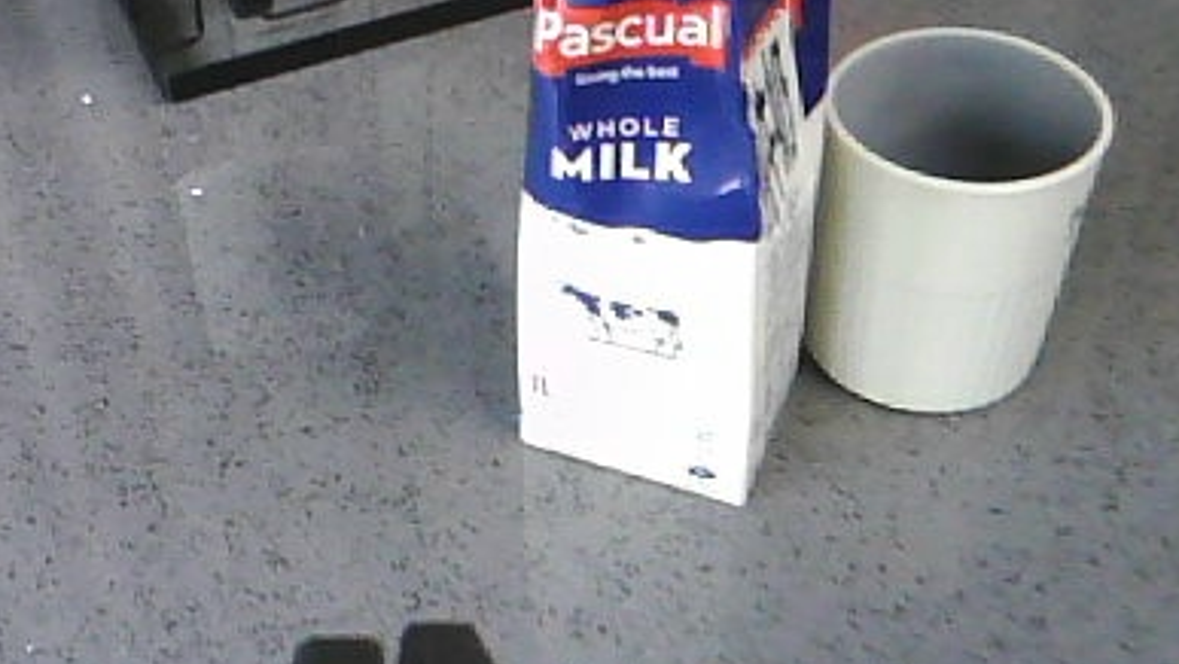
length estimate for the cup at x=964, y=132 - 121 millimeters
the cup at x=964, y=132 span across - 76 millimeters
